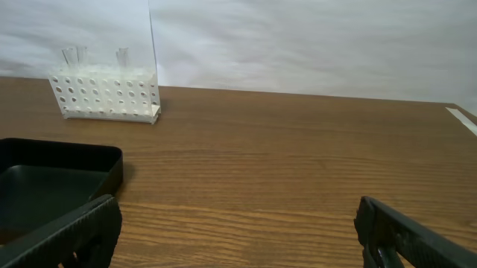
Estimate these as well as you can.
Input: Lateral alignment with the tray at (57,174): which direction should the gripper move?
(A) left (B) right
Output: (A)
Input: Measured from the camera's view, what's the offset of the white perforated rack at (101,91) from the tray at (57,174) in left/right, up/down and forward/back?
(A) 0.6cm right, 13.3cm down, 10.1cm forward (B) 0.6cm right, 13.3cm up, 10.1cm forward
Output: (B)
